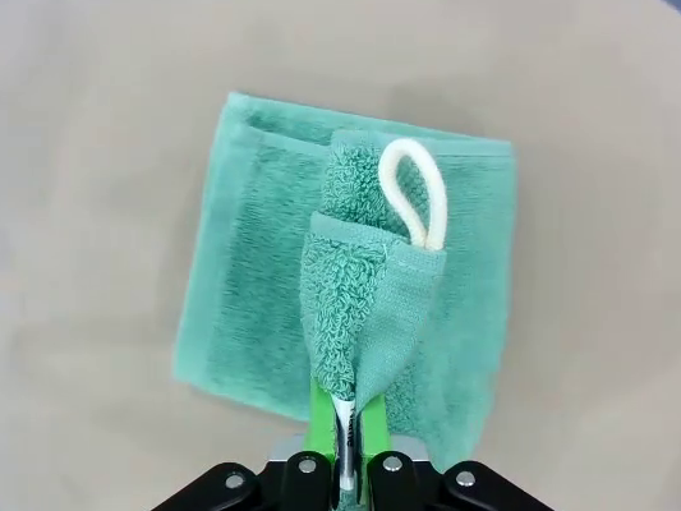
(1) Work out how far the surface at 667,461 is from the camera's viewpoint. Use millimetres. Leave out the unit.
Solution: 273
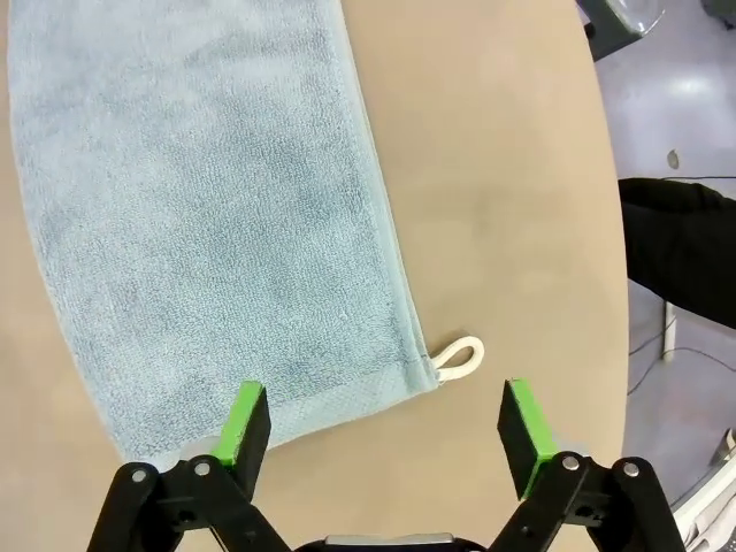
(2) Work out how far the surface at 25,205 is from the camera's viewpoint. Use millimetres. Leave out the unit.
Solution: 150
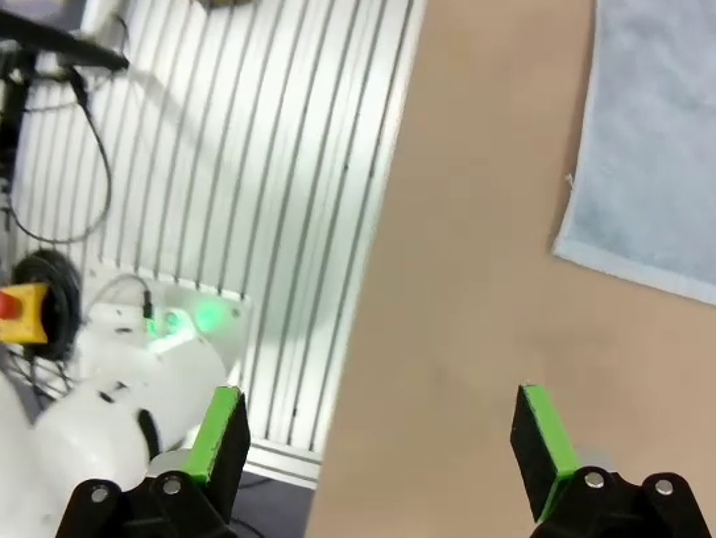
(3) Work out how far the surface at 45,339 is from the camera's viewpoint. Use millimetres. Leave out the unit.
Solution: 558
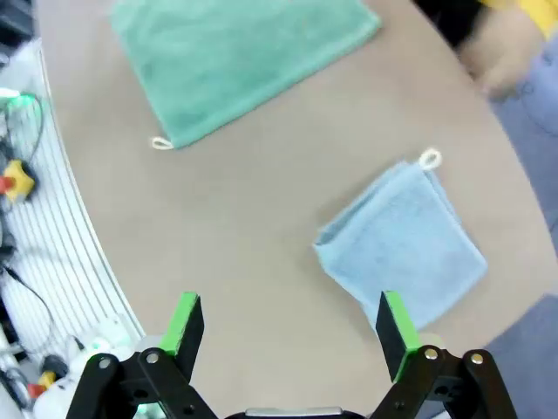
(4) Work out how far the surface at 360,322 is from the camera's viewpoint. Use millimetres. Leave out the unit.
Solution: 384
